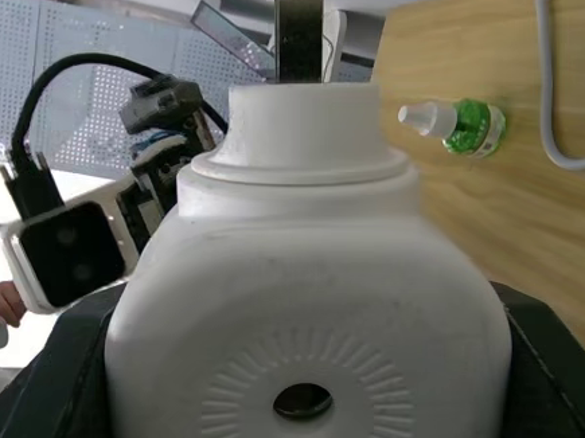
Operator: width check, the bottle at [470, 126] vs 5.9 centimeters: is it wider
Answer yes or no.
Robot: No.
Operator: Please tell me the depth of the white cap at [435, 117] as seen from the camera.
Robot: About 43.3 centimeters.
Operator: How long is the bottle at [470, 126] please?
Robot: About 8.8 centimeters.
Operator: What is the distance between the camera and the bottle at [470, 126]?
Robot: About 43.7 centimeters.
